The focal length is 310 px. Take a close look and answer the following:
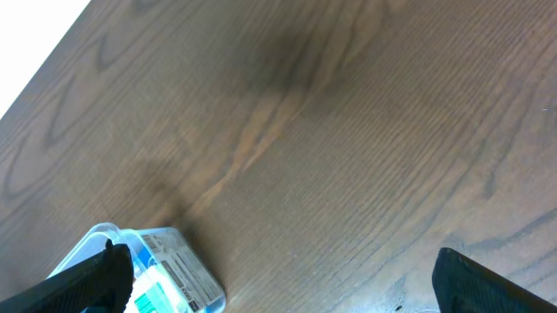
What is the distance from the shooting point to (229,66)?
13.91 inches

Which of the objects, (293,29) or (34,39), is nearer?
(293,29)

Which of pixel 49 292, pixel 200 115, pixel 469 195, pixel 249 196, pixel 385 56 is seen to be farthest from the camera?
pixel 200 115

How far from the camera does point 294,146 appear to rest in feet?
1.040

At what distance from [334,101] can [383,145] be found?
0.066 metres

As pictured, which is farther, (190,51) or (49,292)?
(190,51)

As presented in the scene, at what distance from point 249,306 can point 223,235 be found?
7.9 cm

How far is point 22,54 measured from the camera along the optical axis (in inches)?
16.38

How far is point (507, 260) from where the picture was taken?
246mm

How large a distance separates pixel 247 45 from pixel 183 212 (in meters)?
0.206

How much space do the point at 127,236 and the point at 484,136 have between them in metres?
0.328

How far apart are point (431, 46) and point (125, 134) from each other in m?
0.365

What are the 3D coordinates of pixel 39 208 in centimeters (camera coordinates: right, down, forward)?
(-33.6, 7.3, 43.0)

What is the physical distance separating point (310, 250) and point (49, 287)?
252 mm

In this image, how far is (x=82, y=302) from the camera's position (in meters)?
0.073

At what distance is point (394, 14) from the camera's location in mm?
298

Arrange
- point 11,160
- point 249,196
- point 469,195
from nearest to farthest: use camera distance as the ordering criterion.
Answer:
point 469,195 → point 249,196 → point 11,160

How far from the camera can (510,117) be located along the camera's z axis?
0.257 m

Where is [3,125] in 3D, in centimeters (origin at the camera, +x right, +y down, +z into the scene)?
(-42.4, -4.8, 47.3)

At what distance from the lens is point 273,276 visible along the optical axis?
310 mm

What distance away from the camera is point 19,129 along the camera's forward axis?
1.511 ft

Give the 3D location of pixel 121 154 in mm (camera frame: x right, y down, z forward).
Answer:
(-200, -2, 391)

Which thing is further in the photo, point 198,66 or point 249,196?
point 198,66
